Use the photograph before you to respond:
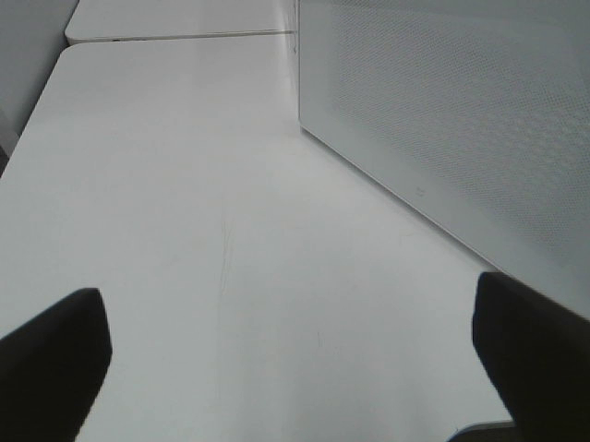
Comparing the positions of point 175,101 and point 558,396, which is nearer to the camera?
point 558,396

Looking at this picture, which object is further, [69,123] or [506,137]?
[69,123]

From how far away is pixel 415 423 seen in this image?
0.348 m

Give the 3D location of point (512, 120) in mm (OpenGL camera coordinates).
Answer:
(153, 71, -320)

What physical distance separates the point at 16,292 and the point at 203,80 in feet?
1.143

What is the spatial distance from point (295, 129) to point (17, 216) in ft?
1.046

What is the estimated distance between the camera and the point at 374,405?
0.357m

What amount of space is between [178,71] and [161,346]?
1.321ft

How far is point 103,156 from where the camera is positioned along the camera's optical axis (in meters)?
0.535

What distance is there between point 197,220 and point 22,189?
0.206 meters

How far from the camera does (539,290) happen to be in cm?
38.6

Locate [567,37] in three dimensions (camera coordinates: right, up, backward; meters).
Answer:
(0.158, 0.107, -0.263)

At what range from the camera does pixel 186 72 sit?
63.3 cm

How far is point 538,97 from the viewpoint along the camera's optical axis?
0.296 m

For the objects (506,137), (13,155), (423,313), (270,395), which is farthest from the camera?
(13,155)

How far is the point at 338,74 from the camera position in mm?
440

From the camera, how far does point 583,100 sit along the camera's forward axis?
0.902 ft

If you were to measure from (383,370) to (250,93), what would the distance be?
389 millimetres

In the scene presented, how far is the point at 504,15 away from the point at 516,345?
254mm

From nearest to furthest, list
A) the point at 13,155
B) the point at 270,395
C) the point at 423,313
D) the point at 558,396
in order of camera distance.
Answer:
the point at 558,396 → the point at 270,395 → the point at 423,313 → the point at 13,155

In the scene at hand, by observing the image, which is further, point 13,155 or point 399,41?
point 13,155

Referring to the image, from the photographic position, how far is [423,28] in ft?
1.104

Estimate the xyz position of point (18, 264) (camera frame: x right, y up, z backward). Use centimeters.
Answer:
(-26.7, -4.2, -44.6)
